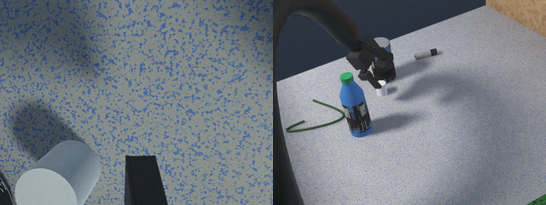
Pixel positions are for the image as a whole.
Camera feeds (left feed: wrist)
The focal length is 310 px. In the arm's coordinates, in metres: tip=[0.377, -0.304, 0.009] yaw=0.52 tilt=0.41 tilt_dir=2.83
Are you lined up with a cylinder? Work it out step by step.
Cylinder: pixel (58, 185)
Going straight down, the gripper lands at: (91, 121)
Error right in the image ≈ -0.003 m
Error up in the image ≈ -0.018 m
Image right, in the arm's axes = (cos(yaw), sin(yaw)) = (cos(0.52), sin(0.52)) = (0.868, 0.497)
Image up, in the arm's axes = (-sin(yaw), cos(yaw)) = (-0.497, 0.868)
Move = error right × image right + error up × image up = -0.003 × (0.868, 0.497) + (-0.018) × (-0.497, 0.868) = (0.006, -0.017) m
Goal = tip + move = (0.377, -0.304) + (0.006, -0.017) = (0.383, -0.321) m
Distance to move = √(0.006² + (-0.017)²) = 0.018 m
Lined up (within 0.02 m)? 0.018 < 0.02, so yes
